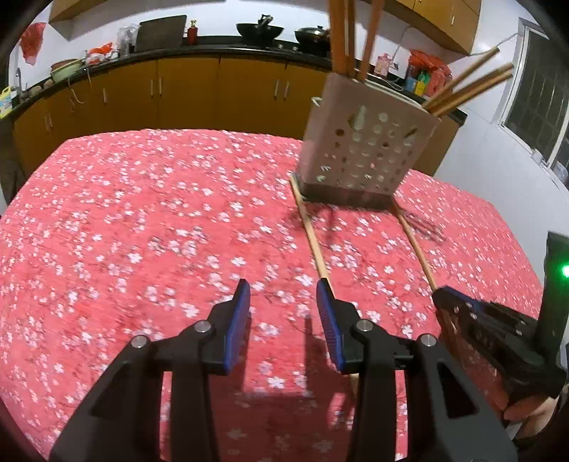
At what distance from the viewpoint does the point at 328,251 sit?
0.664 ft

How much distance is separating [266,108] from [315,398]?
4.479 ft

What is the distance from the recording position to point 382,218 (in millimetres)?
257

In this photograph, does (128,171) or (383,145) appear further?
(128,171)

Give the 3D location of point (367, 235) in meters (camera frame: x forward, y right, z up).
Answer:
(0.229, 0.093, -0.003)

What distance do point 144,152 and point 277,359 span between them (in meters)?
0.308

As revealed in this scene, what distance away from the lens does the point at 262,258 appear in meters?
0.183

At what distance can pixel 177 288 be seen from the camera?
148 mm

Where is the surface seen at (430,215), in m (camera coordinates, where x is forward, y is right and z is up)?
(0.295, 0.237, 0.026)

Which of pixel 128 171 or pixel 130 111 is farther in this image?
pixel 130 111

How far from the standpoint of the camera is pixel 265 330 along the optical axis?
0.468ft

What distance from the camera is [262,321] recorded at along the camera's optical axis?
14.6cm

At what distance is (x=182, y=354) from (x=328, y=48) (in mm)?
1655

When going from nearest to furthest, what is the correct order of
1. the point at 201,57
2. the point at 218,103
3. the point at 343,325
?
the point at 343,325 → the point at 201,57 → the point at 218,103

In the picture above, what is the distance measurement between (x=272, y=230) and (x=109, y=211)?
0.585 feet

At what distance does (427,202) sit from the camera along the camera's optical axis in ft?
1.059

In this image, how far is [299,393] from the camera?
115 millimetres
